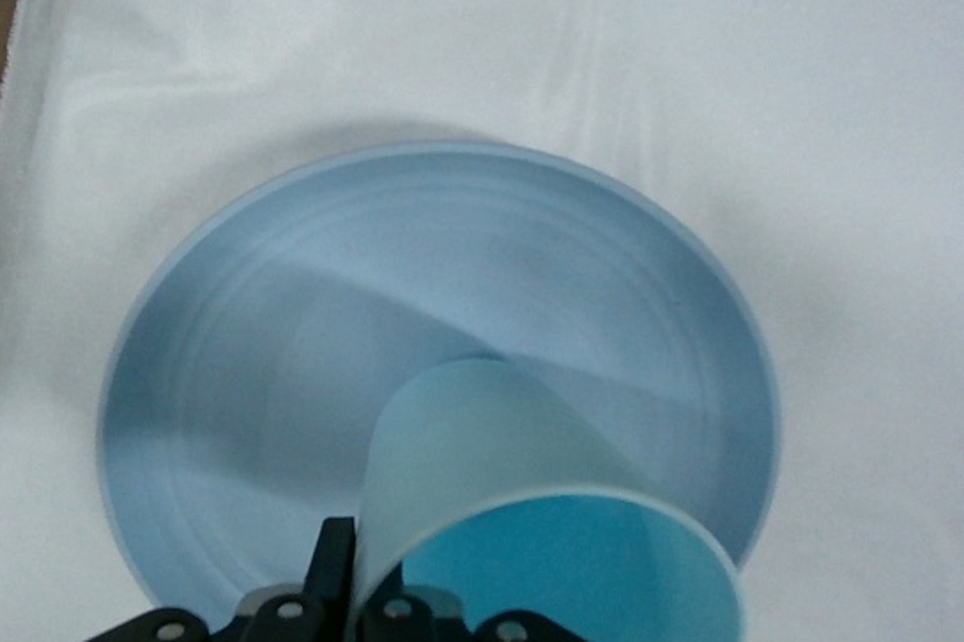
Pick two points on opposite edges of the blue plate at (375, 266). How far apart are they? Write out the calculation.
Real size ≈ 19.4 cm
Edge pixels: (102, 412), (755, 330)
Size in pixels = √((755 − 102)² + (412 − 330)²) = 658 px
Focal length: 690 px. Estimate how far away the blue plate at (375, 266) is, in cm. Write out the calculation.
Distance = focal length × real size / size in pixels = 690 × 19.4 / 658 = 20.3 cm
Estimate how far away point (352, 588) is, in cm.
13.8
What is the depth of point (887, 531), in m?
0.24
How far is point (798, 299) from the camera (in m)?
0.21
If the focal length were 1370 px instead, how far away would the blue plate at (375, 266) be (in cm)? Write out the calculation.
Distance = focal length × real size / size in pixels = 1370 × 19.4 / 658 = 40.4 cm
